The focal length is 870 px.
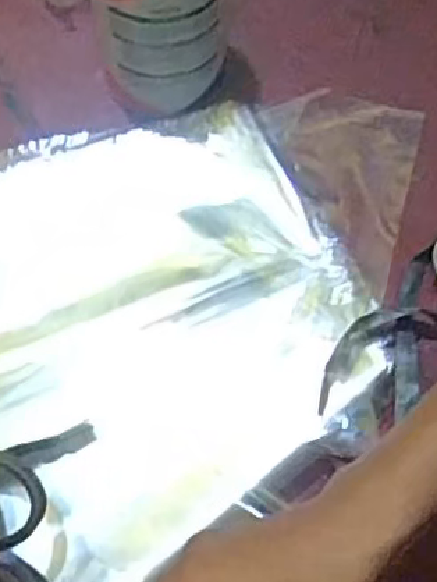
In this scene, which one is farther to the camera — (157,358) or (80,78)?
(80,78)

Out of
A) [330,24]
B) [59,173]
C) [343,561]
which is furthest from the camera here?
[330,24]

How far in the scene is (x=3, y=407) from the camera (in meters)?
0.614

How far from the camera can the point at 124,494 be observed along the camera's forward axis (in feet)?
2.006

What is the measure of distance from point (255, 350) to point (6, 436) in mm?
187

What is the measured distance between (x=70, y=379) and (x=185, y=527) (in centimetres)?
13.5

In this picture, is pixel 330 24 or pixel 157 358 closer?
pixel 157 358

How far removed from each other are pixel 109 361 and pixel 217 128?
19.9 cm

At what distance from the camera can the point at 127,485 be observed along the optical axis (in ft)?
2.012

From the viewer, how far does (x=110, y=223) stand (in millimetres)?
679

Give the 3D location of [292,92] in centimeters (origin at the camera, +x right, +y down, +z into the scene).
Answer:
(6.2, -16.2, 75.0)

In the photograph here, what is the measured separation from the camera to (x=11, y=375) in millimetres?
620

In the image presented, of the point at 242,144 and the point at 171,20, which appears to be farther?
the point at 242,144

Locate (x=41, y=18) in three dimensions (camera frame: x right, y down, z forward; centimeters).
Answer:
(-14.5, -21.9, 75.7)

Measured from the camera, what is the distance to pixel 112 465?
0.614 metres

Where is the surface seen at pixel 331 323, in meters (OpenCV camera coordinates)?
(0.082, 0.024, 0.631)

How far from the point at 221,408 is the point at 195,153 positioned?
196mm

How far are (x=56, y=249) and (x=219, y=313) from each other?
0.466 feet

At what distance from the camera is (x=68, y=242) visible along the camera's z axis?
0.677 metres

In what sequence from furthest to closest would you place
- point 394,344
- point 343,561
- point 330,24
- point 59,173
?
point 330,24, point 59,173, point 394,344, point 343,561

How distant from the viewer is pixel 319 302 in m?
0.629

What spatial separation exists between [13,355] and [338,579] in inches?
12.88

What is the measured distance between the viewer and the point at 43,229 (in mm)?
676
